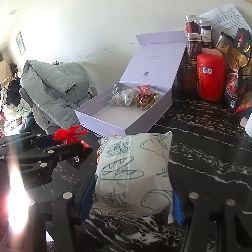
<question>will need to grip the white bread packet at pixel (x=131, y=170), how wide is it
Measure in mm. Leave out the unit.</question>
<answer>54</answer>
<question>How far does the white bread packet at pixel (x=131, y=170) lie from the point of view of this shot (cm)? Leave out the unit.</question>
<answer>9</answer>
